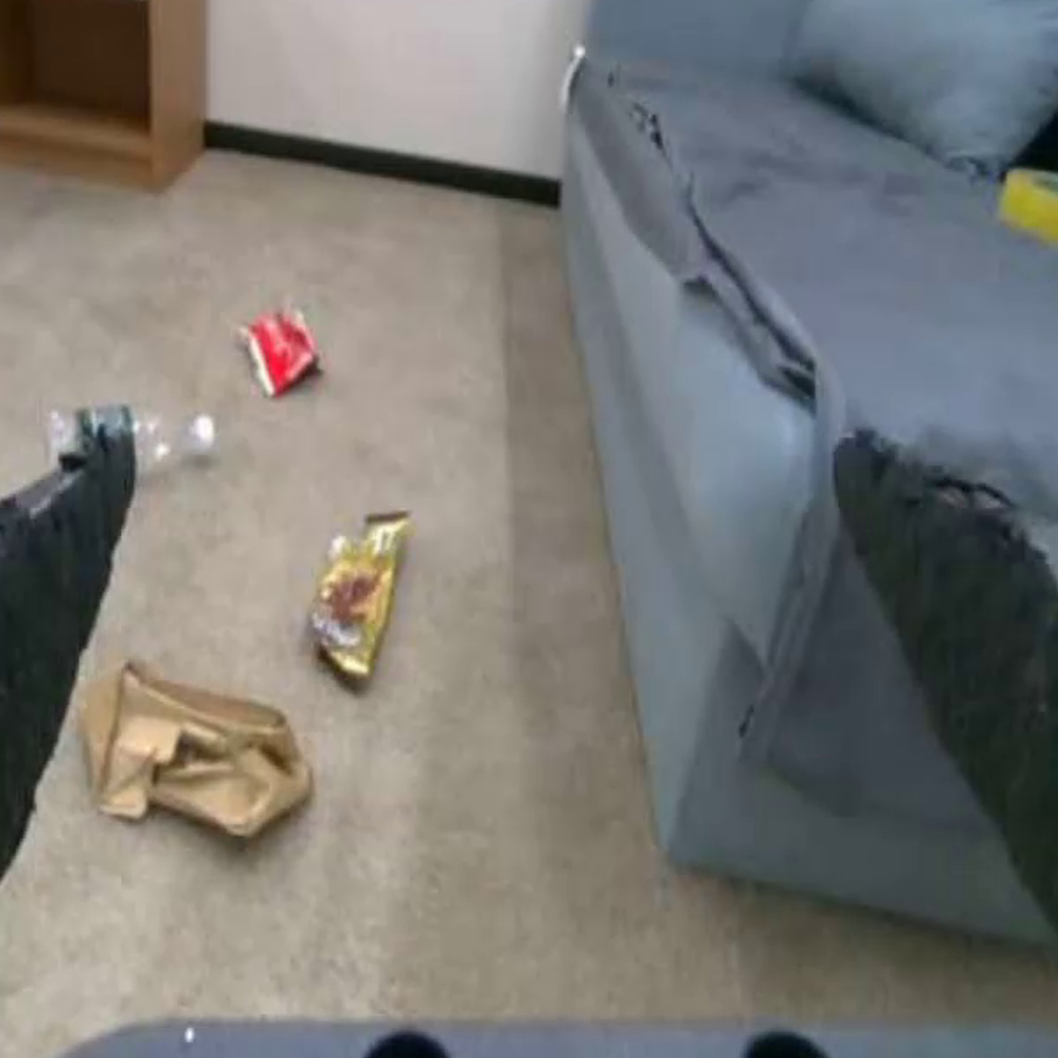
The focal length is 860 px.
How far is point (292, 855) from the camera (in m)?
0.636
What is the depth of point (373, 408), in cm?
116.1
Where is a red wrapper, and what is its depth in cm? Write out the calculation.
Pixel: (282, 348)
Endpoints: (253, 364), (311, 335)
Span in the image = √((311 - 253)² + (364 - 335)²) = 65 px
Physical span ≈ 8.5 cm
Distance = focal length × physical span / span in the image = 860 × 8.5 / 65 = 112.5 cm
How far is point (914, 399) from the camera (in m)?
0.502
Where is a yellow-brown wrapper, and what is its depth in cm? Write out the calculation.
Pixel: (359, 593)
Endpoints: (317, 585), (391, 601)
Span in the image = √((391 - 317)² + (601 - 585)²) = 76 px
Physical span ≈ 7.6 cm
Distance = focal length × physical span / span in the image = 860 × 7.6 / 76 = 86.0 cm
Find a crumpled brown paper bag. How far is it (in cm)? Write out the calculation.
Pixel: (187, 746)
Endpoints: (81, 724), (304, 800)
Span in the image = √((304 - 81)² + (800 - 724)²) = 236 px
Physical span ≈ 17.7 cm
Distance = focal length × physical span / span in the image = 860 × 17.7 / 236 = 64.5 cm
